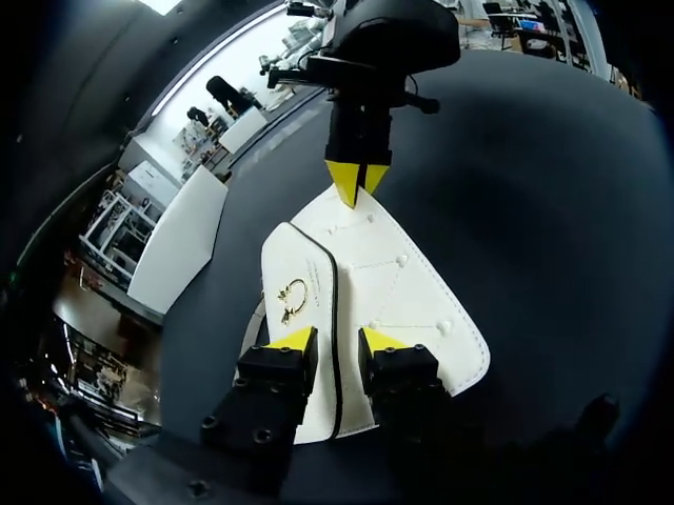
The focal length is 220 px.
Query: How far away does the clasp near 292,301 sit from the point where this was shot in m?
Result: 0.168 metres
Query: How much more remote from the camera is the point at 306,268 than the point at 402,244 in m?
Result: 0.032 metres
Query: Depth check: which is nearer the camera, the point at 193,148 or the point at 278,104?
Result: the point at 278,104
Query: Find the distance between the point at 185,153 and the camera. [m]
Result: 4.326 metres
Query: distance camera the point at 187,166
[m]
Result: 4.540 metres
